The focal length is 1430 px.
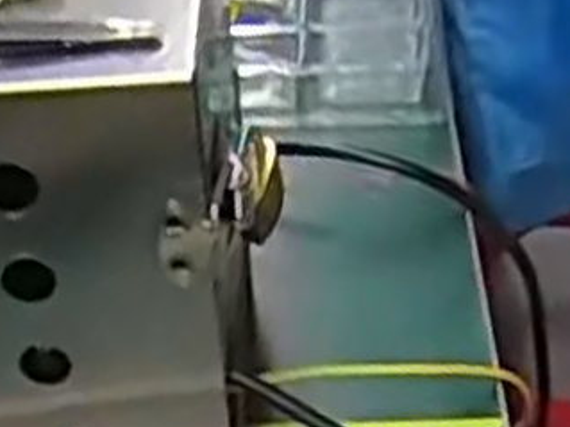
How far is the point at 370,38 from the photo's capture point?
666 mm

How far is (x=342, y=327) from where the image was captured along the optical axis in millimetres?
620

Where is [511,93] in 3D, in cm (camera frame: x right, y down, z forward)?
(17.0, -9.0, 109.5)

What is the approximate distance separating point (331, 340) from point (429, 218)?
0.076 m

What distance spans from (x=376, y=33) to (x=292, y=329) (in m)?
0.148

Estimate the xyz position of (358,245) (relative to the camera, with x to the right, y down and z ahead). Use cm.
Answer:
(3.0, 1.3, 59.9)

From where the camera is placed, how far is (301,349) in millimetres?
630

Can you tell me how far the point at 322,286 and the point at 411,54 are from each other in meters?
0.119

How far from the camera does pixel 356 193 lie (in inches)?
22.97

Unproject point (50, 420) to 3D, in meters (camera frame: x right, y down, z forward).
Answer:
(-0.074, 0.066, 0.450)

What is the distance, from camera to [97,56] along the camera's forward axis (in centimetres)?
36.7

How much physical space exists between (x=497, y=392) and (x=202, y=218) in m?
0.160

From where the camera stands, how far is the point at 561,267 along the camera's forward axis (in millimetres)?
1567

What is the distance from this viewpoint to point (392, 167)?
57.5 cm

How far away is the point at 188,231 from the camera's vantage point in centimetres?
37.8

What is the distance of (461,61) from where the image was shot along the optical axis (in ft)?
3.530

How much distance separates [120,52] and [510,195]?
84.2 centimetres
